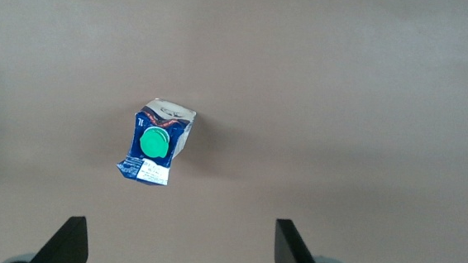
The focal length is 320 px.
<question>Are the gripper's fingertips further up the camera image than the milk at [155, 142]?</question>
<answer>No</answer>
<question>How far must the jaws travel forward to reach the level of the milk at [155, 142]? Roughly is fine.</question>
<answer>20 cm</answer>
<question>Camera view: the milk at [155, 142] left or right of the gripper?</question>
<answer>Left</answer>
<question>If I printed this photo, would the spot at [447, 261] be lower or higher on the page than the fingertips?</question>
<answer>Lower</answer>
